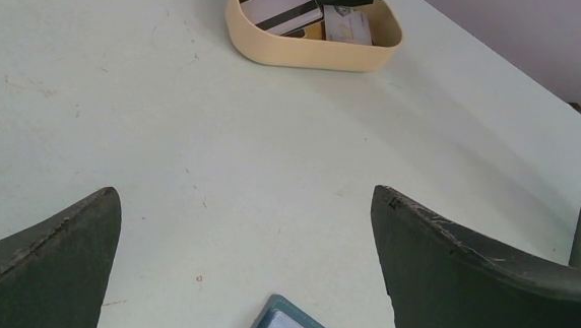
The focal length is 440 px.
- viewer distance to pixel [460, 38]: 0.610 metres.
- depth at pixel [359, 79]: 0.480 metres.
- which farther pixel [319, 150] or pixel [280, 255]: Pixel [319, 150].
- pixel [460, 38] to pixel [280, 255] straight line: 0.438 metres.
